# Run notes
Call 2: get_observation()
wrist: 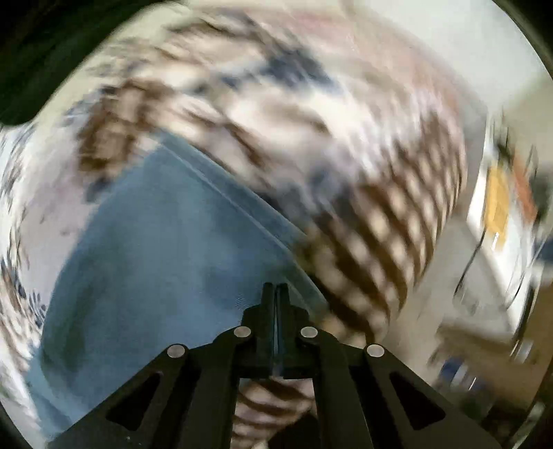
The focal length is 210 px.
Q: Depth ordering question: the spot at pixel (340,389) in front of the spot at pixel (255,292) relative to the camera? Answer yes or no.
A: yes
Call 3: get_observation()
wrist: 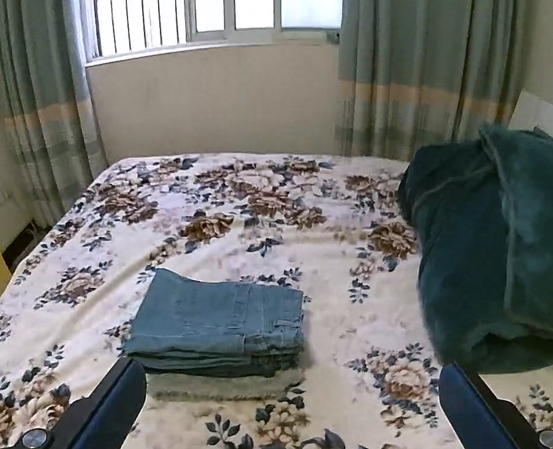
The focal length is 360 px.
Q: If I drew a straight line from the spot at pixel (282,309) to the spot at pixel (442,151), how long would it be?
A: 704 millimetres
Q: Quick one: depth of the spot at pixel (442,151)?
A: 993 millimetres
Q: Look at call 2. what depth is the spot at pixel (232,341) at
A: 66 millimetres
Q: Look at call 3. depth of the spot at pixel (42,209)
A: 1967 millimetres
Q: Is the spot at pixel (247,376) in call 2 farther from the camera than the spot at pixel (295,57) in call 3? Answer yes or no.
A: no
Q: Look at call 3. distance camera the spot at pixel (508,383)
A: 630 millimetres
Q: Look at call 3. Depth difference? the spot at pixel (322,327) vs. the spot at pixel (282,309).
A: 132 millimetres
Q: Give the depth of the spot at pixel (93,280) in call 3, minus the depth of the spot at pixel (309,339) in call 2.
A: 874 millimetres
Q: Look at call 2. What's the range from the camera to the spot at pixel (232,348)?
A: 62 millimetres
